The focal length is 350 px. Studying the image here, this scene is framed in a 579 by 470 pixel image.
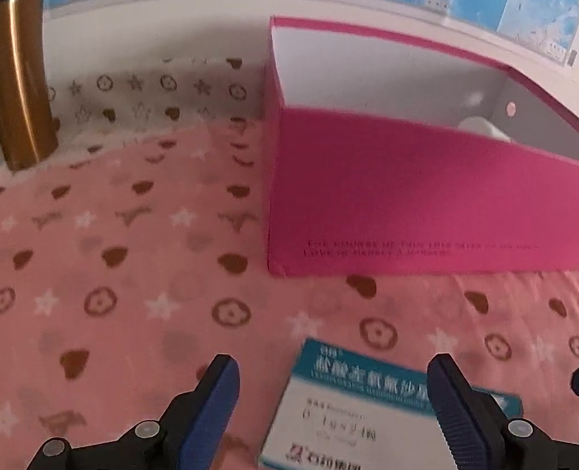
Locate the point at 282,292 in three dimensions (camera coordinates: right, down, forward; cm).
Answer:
(-0.4, 3.3, 19.8)

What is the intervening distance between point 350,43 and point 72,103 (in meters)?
0.323

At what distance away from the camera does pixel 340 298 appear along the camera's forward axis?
0.198 m

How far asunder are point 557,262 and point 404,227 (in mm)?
161

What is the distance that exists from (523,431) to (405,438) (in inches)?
2.83

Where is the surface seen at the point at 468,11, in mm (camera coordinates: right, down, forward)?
(200, -277, 316)

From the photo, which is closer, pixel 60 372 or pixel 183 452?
pixel 183 452

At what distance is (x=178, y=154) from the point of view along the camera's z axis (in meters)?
0.302

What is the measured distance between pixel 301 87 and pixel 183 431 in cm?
35.4

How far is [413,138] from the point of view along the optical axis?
145mm

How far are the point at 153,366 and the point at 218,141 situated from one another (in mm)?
226

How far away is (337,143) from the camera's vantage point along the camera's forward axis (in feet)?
0.480

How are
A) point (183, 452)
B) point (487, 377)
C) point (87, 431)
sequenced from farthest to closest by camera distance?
point (487, 377), point (87, 431), point (183, 452)

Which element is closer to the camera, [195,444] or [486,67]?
[195,444]

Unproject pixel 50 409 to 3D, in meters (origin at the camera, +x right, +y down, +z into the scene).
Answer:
(-0.122, 0.080, 0.126)

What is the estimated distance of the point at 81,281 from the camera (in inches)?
7.40

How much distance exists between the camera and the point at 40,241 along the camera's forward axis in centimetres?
20.9

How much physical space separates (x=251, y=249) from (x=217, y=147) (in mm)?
135

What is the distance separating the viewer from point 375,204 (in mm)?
172

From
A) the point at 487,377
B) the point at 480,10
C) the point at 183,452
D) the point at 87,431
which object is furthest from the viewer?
the point at 480,10

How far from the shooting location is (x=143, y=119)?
14.21 inches

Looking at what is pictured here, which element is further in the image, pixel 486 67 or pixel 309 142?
pixel 486 67

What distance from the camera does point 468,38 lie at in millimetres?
341
